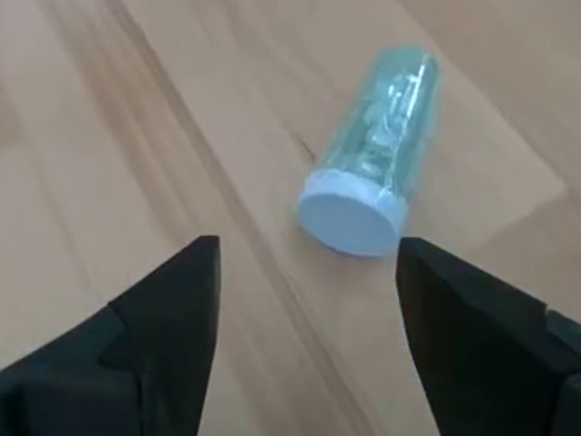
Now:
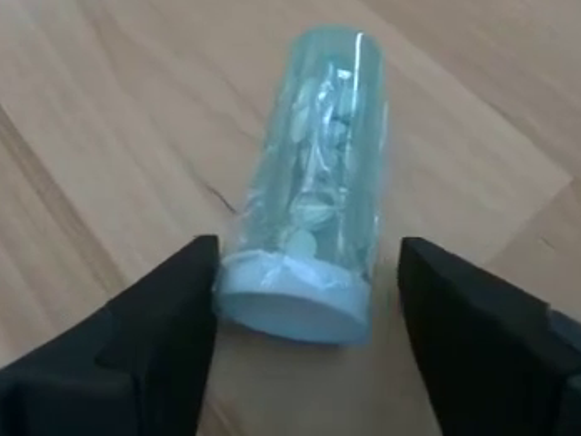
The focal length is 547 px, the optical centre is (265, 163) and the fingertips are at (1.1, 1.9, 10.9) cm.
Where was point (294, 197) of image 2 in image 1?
[360, 152]
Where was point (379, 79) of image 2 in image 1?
[435, 90]
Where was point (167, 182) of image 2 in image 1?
[269, 130]
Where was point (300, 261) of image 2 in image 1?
[360, 179]
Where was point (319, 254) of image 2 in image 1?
[375, 178]
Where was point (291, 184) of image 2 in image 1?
[358, 146]
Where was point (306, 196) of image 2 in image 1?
[369, 153]
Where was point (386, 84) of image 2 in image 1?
[438, 94]
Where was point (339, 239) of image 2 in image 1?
[389, 180]
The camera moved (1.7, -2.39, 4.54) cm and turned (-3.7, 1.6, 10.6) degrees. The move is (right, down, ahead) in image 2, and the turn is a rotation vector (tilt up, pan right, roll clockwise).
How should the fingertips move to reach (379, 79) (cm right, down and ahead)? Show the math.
Same point in image 1: (435, 90)
Lens distortion: small
Without the rotation = (435, 90) rotated by (3.7, -1.6, -10.6) degrees = (401, 26)
Parallax in y = 26 − 79 = -53 px
Pixels from centre = 26 − 163 = -137 px
Depth = (focal length × move down − pixels from centre × move ahead) / parallax = (547 × (-2.39) − (-137) × 4.54) / (-53) = (-1307.33 − (-621.98)) / (-53) = -685.35 / (-53) = 12.9 cm
Right of the camera = (x − centre x) × depth / focal length = (379 − 265) × 12.9 / 547 = 2.7 cm
Down from the camera = (y − centre y) × depth / focal length = (79 − 163) × 12.9 / 547 = -2.0 cm
Offset = (right, down, depth) − fingertips = (2.7, -2.0, 12.9) − (1.1, 1.9, 10.9) = (1.6, -3.9, 2.0) cm
Between the fingers? no
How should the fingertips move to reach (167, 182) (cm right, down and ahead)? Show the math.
Same point in image 1: (269, 130)
Lens distortion: small
Without the rotation = (269, 130) rotated by (3.7, -1.6, -10.6) degrees = (244, 96)
Parallax in y = 96 − 182 = -86 px
Pixels from centre = 96 − 163 = -67 px
Depth = (focal length × move down − pixels from centre × move ahead) / parallax = (547 × (-2.39) − (-67) × 4.54) / (-86) = (-1307.33 − (-304.18)) / (-86) = -1003.15 / (-86) = 11.7 cm
Right of the camera = (x − centre x) × depth / focal length = (167 − 265) × 11.7 / 547 = -2.1 cm
Down from the camera = (y − centre y) × depth / focal length = (182 − 163) × 11.7 / 547 = 0.4 cm
Offset = (right, down, depth) − fingertips = (-2.1, 0.4, 11.7) − (1.1, 1.9, 10.9) = (-3.2, -1.5, 0.8) cm
Between the fingers? maybe
